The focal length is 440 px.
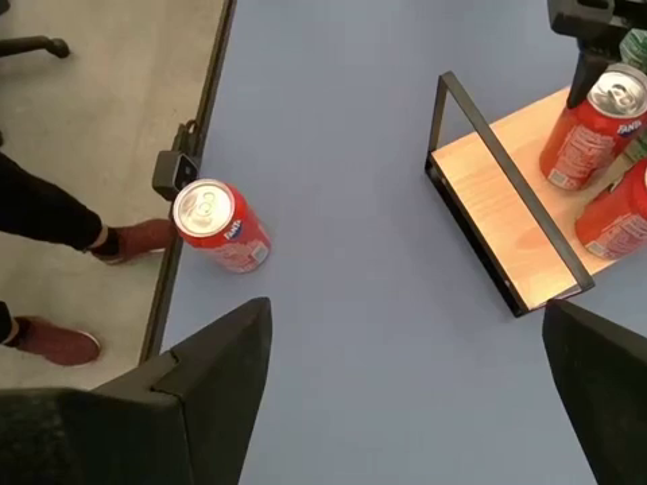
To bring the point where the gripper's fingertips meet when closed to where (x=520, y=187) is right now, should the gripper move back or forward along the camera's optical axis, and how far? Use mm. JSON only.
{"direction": "forward", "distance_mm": 203}

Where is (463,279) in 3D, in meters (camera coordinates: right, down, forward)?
(0.155, 0.041, 0.470)

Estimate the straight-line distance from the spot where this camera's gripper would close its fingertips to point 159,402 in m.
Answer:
0.064

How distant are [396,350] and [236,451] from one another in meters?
0.390

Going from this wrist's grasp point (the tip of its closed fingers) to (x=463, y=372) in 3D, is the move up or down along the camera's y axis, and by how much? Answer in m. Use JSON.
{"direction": "down", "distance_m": 0.117}

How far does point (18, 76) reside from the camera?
1.730 metres

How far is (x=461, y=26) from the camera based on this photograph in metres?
0.569

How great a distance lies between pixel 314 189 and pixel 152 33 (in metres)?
1.542

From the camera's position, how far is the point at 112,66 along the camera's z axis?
1.699m

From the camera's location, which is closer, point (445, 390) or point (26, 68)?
point (445, 390)

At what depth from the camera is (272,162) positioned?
1.771ft

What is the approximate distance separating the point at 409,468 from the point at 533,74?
1.613 feet

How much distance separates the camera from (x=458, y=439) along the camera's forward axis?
1.387 ft

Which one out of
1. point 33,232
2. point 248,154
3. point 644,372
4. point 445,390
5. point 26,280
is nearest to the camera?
point 644,372

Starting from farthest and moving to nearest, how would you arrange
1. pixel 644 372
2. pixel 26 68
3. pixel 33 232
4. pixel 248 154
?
pixel 26 68 > pixel 33 232 > pixel 248 154 > pixel 644 372

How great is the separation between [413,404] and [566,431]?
157 millimetres

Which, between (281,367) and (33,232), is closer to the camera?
(281,367)

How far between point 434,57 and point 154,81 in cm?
137.5

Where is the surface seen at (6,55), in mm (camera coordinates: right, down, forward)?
(-1118, -662, 1668)

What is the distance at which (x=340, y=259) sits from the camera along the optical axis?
49.4 cm

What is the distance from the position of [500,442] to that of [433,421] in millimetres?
70

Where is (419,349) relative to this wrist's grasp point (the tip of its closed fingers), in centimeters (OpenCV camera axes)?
(8.0, 9.5, 34.7)

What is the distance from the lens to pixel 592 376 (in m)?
0.080

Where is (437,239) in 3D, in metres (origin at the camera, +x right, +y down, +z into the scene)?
(0.131, -0.004, 0.488)

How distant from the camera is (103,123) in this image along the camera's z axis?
162.8cm

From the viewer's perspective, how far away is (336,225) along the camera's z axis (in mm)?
507

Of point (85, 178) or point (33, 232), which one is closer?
point (33, 232)
